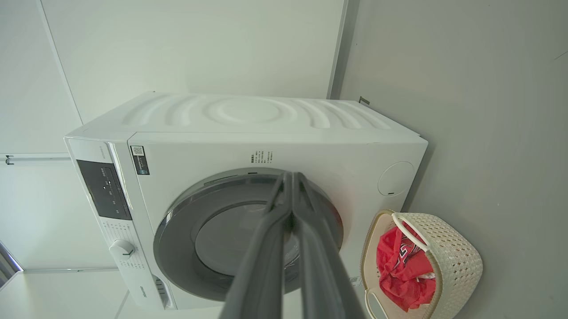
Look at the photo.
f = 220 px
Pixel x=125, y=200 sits 0.45 m from the camera.
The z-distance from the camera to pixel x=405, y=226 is 0.46 m.
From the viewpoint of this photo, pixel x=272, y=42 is 0.85 m away.
